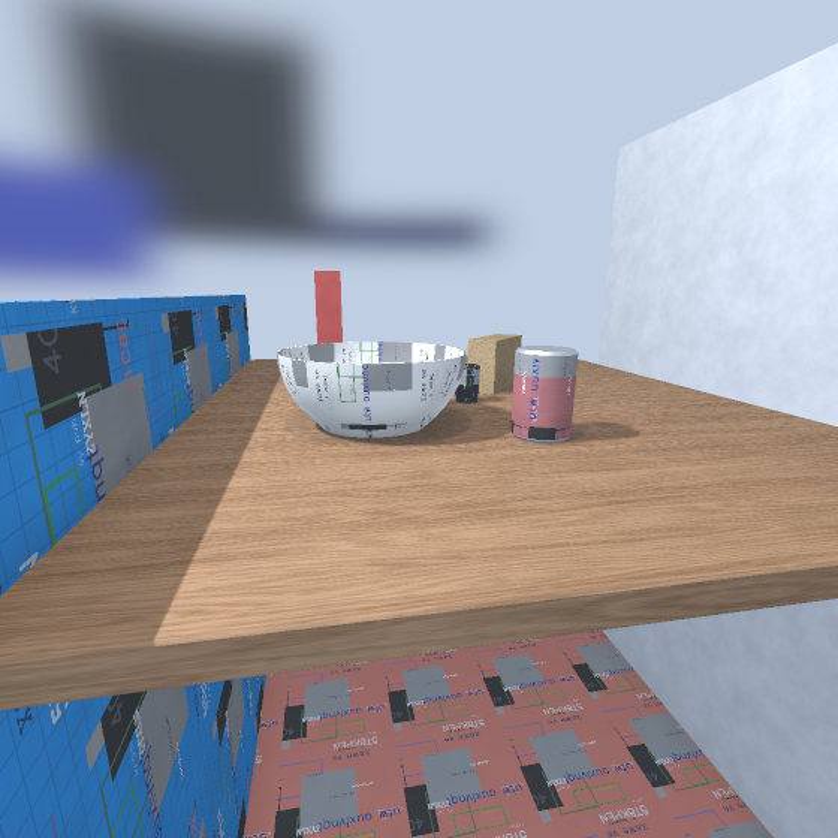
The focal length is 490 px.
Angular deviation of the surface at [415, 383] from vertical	14 deg
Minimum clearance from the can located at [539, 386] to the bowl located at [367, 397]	0.06 m
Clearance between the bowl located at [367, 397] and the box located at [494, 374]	0.14 m
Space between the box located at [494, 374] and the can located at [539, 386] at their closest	0.22 m
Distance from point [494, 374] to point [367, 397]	0.37 m
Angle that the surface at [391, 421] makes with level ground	51 deg
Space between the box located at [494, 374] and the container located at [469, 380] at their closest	0.05 m
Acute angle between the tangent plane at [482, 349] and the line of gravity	0 deg
